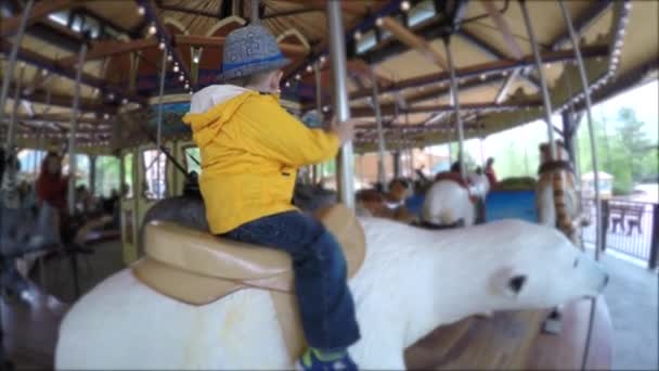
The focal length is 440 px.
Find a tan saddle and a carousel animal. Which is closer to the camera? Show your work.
Tan saddle: at (236, 267), depth ~ 119.8 cm
Carousel animal: at (558, 193), depth ~ 311.9 cm
Compare the depths: 119.8 < 311.9
Closer: tan saddle
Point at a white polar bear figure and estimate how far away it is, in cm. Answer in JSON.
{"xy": [448, 205], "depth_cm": 400.5}
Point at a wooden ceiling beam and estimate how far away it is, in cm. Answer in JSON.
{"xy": [487, 69], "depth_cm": 466.8}
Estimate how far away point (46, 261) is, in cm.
133.3
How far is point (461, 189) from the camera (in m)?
4.120
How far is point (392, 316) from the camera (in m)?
1.631
